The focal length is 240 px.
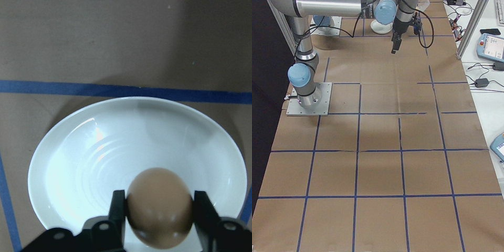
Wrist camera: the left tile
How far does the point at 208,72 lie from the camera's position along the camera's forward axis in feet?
0.574

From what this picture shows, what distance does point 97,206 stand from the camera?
0.232 meters

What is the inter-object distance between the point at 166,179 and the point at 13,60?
0.444 ft

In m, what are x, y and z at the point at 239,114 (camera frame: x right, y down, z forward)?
(0.090, -0.009, 0.189)

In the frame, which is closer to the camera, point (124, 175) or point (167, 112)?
point (167, 112)

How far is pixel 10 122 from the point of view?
20.1cm

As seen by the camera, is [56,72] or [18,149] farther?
[18,149]

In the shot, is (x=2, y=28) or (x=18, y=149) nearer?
(x=2, y=28)

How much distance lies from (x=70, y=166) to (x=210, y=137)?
11.9cm

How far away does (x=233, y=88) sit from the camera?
7.07 inches

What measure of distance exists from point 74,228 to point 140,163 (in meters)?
0.098

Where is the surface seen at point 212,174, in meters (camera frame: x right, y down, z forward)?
(0.075, 0.042, 0.207)

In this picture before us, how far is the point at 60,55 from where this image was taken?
0.175 metres

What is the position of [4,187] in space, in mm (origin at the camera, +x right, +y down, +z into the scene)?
(-113, 57, 233)

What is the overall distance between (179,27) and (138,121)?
0.072 m

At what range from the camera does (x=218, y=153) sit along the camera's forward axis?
0.194 meters

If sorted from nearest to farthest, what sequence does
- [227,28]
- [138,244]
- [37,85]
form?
[227,28], [37,85], [138,244]

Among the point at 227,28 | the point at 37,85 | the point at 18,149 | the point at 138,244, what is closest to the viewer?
the point at 227,28

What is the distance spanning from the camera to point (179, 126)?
7.34 inches

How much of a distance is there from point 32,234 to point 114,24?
0.227 metres

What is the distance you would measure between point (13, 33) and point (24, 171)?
11.9cm

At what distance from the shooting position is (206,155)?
0.650ft

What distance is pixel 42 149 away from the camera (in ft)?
0.632
